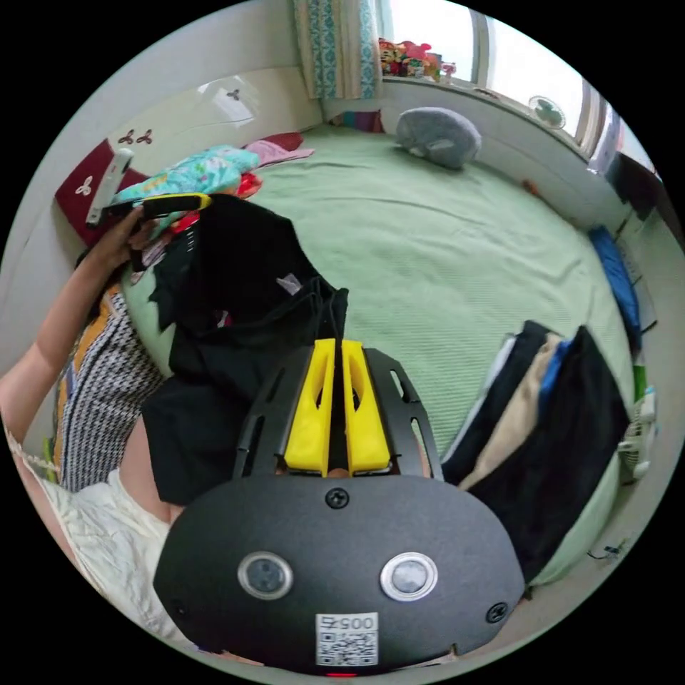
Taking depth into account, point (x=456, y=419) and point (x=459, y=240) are 43 cm apart.
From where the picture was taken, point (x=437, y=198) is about 52 cm away.
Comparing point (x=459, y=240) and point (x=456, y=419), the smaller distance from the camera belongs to point (x=456, y=419).
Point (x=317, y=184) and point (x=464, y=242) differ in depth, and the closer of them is point (x=464, y=242).
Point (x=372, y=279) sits 38 cm from the camera.
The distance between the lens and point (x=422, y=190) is 54 cm.
